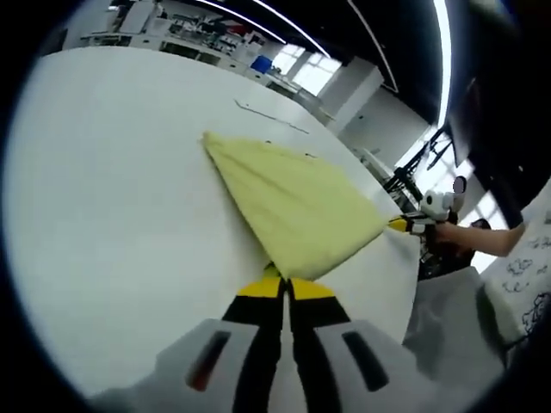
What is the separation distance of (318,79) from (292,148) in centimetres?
604.6

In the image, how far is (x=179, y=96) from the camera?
0.900 ft

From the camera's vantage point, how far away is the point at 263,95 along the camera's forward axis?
2.301 ft

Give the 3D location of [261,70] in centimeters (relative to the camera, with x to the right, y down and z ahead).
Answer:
(-32.3, -191.4, 212.8)

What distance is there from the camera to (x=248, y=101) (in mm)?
484

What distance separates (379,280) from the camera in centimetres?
23.9

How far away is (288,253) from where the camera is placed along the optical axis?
170 mm

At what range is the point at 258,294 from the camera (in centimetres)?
9.2

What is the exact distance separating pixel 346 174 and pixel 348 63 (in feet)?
19.09

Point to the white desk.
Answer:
[112,198]

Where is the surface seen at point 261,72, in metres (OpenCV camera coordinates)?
(-0.327, -1.897, 2.173)

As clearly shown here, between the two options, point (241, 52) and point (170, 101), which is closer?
point (170, 101)

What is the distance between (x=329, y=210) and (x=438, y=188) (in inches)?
198.79

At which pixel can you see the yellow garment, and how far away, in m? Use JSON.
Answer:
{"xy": [288, 202], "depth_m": 0.221}

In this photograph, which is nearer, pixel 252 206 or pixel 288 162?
pixel 252 206

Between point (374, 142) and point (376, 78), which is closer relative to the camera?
point (376, 78)

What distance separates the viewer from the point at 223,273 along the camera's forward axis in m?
0.12

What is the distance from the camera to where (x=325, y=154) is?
535mm

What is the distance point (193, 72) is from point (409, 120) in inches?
216.06
